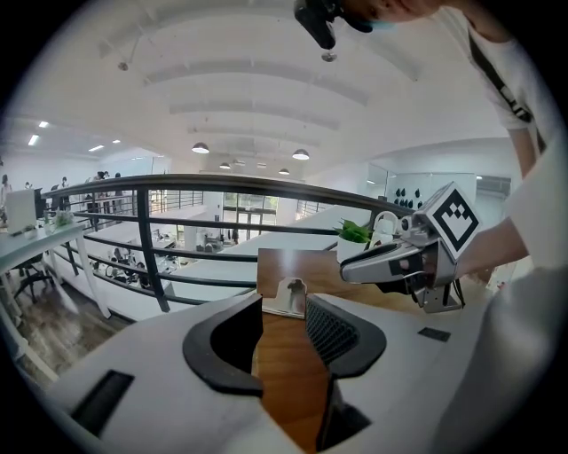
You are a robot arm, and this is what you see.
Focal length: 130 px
which of the spot at (295, 176) and the point @ (286, 297) does the camera see from farther away
Tell me briefly. Answer: The spot at (295, 176) is deeper.
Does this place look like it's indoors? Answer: Yes, it's indoors.
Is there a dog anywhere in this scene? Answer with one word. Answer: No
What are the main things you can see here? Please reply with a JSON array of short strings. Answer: ["black gripper fingers", "wooden surface", "potted green plant", "dark railing", "hanging ceiling lamps", "gripper device with a black-and-white marker", "person in a white top", "white desk"]
